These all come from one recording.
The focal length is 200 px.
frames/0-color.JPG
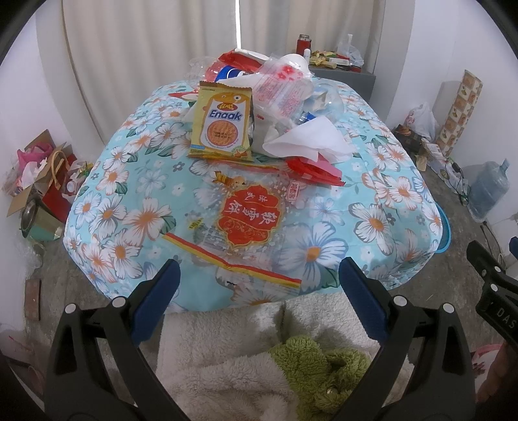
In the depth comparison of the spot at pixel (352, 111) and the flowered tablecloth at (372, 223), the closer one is the flowered tablecloth at (372, 223).
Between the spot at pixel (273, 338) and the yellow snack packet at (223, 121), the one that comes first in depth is the spot at pixel (273, 338).
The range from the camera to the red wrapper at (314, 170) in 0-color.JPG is 21.4 centimeters.
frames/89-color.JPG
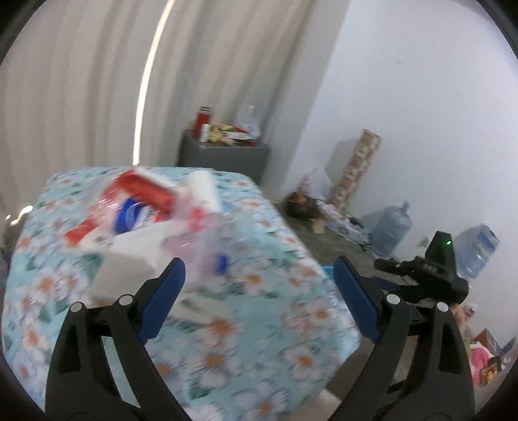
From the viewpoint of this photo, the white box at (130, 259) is 18.9 centimeters away.
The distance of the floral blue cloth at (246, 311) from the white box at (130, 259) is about 16.9 centimeters.
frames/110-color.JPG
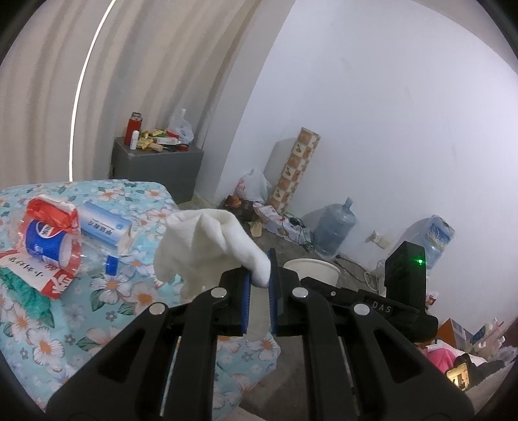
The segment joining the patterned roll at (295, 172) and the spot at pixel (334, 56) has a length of 112.6 centimeters.
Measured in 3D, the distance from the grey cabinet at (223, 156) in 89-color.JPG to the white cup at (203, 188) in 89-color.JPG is 82.6 centimeters.
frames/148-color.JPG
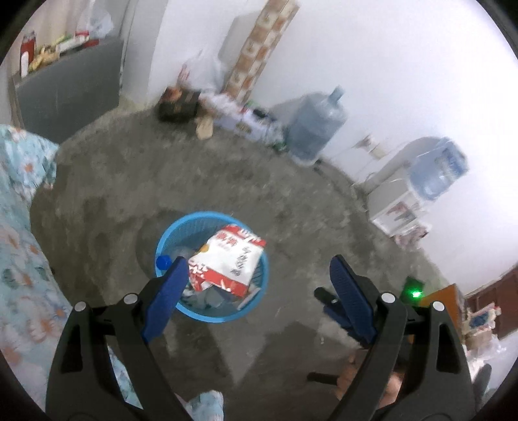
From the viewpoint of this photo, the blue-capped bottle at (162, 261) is 35.1 centimeters away.
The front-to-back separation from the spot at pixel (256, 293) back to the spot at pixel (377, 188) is 79.1 centimeters.
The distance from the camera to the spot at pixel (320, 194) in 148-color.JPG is 103.9 centimeters.
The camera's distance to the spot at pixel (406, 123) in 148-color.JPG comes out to 89.0 centimeters.
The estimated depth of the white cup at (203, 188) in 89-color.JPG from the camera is 30.9 centimeters.
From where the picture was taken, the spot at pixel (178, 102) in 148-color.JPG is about 79.5 centimeters away.
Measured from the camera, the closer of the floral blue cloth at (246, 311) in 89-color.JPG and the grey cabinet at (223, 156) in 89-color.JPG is the floral blue cloth.
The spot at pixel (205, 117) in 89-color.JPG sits 103.9 centimeters from the camera.
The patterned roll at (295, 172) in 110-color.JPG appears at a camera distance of 149.4 centimeters.
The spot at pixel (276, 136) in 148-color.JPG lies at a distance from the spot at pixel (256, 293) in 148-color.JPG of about 85.9 centimeters.
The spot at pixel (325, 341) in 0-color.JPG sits 17.7 centimeters from the camera.
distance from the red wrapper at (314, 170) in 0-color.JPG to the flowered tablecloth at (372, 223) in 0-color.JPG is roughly 9.2 centimeters
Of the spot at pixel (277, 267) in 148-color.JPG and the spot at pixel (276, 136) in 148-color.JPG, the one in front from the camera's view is the spot at pixel (277, 267) in 148-color.JPG.
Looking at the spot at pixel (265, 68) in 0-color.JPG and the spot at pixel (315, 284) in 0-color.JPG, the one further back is the spot at pixel (265, 68) in 0-color.JPG.
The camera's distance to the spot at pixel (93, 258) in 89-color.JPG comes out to 18.7 centimeters.
